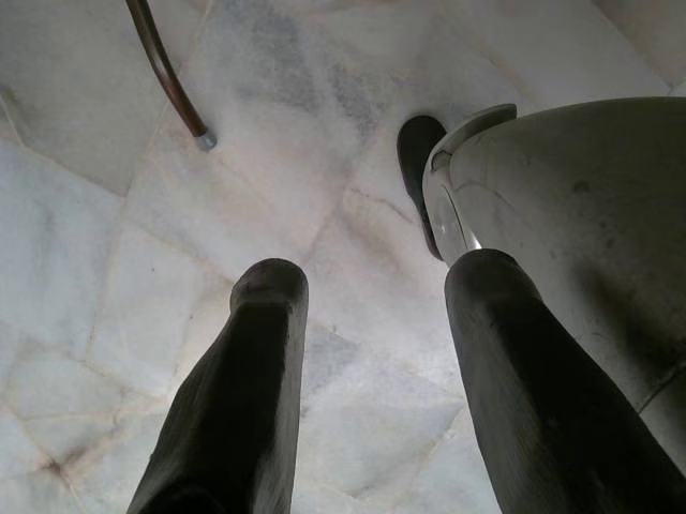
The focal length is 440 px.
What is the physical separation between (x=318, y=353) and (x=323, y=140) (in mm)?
304

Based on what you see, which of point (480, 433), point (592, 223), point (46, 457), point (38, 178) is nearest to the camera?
point (480, 433)

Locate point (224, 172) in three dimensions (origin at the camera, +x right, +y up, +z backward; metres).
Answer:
(-0.166, 0.113, -0.602)

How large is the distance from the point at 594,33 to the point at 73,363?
869mm

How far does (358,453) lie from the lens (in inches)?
26.48

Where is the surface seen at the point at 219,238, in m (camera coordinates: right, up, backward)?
(-0.177, 0.023, -0.614)

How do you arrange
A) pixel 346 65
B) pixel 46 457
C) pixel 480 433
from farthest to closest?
pixel 46 457
pixel 346 65
pixel 480 433

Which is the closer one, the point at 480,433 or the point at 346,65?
the point at 480,433

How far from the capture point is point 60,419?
0.715 metres

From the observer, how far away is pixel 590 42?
1.730 ft

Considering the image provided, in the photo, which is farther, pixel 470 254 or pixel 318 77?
pixel 318 77

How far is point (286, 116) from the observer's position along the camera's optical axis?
581 mm

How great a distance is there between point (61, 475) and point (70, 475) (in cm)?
1.6

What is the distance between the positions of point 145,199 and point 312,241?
24.2 cm

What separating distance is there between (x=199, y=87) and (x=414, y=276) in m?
0.385

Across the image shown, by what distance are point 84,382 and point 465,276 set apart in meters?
0.773

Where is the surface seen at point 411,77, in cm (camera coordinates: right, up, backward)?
(8.4, 22.6, -55.6)

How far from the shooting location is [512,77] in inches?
21.27

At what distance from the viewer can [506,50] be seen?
53.6cm

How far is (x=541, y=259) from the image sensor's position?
120mm

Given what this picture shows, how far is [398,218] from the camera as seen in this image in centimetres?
58.5

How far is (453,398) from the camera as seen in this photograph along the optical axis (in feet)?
2.087
